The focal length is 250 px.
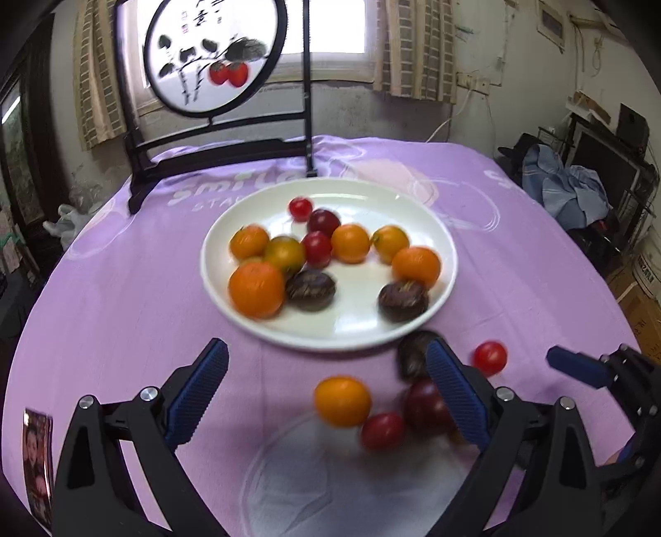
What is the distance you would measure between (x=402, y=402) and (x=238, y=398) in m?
0.120

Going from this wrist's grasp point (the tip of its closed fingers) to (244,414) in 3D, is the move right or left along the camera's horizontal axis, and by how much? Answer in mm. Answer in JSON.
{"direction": "left", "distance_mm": 59}

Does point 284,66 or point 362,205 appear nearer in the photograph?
point 362,205

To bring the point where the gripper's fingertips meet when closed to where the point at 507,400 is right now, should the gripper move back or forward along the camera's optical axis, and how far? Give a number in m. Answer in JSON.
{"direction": "back", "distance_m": 0.070}

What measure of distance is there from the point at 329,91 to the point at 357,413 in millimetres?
1064

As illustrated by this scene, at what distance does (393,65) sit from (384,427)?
3.020 ft

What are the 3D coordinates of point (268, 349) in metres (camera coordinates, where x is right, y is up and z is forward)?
(-0.047, -0.062, 0.194)

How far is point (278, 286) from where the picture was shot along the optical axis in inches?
7.50

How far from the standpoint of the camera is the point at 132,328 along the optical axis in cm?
19.8

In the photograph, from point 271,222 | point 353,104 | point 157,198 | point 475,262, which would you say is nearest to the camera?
point 475,262

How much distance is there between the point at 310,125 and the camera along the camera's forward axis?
37.7cm

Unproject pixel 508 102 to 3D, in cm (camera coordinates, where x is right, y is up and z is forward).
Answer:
(91.1, 84.9, 80.8)

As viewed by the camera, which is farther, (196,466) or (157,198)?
(157,198)

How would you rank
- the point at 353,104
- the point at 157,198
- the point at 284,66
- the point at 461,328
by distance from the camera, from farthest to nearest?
1. the point at 353,104
2. the point at 284,66
3. the point at 157,198
4. the point at 461,328

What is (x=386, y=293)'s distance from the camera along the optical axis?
0.194 metres

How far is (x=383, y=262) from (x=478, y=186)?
28.6 cm

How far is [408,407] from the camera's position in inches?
5.50

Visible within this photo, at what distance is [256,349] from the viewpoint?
19.4 centimetres

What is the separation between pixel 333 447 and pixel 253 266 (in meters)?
0.147

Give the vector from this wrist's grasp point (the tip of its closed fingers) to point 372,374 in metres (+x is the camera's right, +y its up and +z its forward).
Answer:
(0.035, -0.043, 0.049)

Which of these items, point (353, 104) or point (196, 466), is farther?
point (353, 104)

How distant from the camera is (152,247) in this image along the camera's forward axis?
0.925 feet

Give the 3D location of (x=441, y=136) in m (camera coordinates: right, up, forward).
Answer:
(0.522, 0.619, 0.952)

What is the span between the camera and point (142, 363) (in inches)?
6.85

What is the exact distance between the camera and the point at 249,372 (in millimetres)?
179

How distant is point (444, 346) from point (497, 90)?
4.512 feet

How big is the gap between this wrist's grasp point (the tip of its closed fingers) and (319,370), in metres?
0.066
